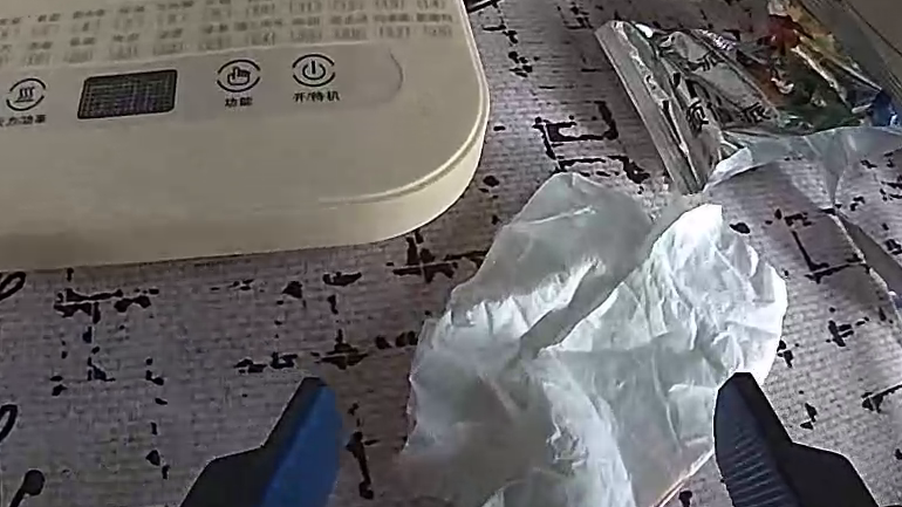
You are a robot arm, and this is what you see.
<question>Suppose the crumpled tissue gets bumped rightward in the photo. Does that move it toward the centre?
[1] yes [2] no</question>
<answer>2</answer>
<question>If the wrist camera rolled 180 degrees about its lens axis, on which side of the foil wrapper would the crumpled tissue appear, right or left?
[1] right [2] left</question>
<answer>1</answer>
<question>If a robot misplaced the foil wrapper onto the torn foil strip's location, which direction in the image fixes it, left or right?
[1] left [2] right</question>
<answer>1</answer>
<question>Is the strip of image to the left of the torn foil strip narrower than the strip to its right?
[1] yes [2] no</question>
<answer>2</answer>
